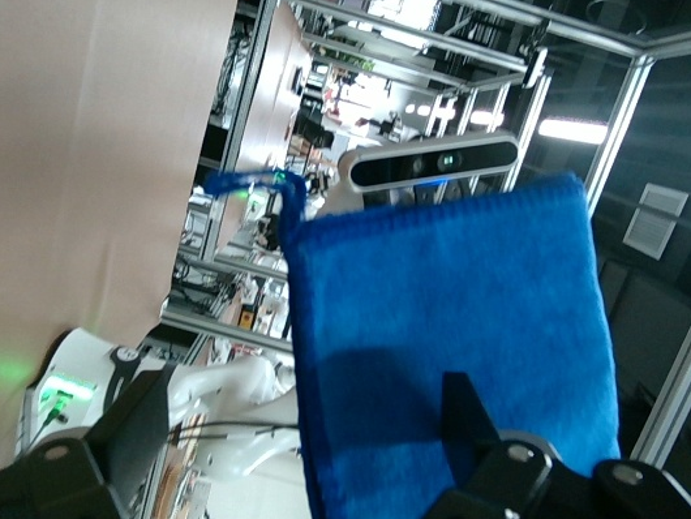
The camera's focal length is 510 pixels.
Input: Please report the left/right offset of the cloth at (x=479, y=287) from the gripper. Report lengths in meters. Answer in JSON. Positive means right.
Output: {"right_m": 0.055}
